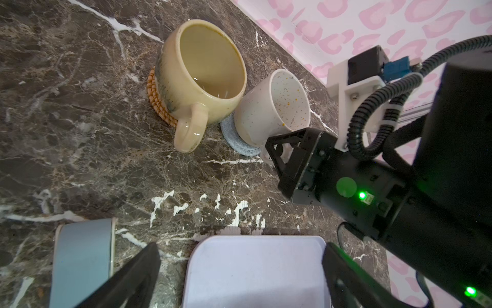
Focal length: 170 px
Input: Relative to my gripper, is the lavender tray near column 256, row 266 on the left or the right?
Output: right
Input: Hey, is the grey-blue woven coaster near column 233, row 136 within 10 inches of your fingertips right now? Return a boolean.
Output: true
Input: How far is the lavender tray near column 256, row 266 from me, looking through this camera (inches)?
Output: ~10.7 inches
